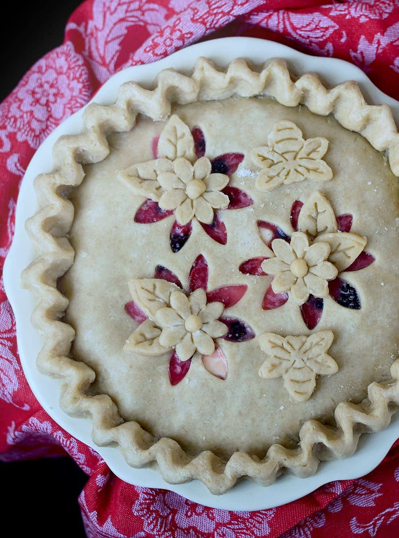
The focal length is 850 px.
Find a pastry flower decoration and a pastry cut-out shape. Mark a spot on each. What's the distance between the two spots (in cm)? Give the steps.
Pastry flower decoration: at (310, 259), depth ~ 47.6 cm
Pastry cut-out shape: at (185, 184), depth ~ 48.8 cm
Difference in the image plane ~ 8.2 cm
Depth difference = 48.8 - 47.6 = 1.2 cm
Distance = sqrt(difference in the image plane**2 + depth difference**2) = sqrt(8.2**2 + 1.2**2) = 8.3 cm
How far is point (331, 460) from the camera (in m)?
0.483
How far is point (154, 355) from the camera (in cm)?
48.0
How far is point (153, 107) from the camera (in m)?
0.490
